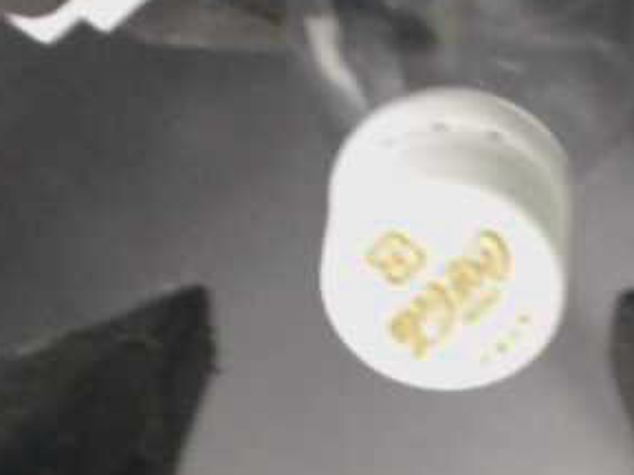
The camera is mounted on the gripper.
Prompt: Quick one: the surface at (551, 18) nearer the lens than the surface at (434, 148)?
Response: Nope

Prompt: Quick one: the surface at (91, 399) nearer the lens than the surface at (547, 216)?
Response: Yep

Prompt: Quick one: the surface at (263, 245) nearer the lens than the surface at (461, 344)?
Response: Nope

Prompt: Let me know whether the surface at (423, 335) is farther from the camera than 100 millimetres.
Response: Yep

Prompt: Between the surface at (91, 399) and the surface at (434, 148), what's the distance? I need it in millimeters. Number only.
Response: 74

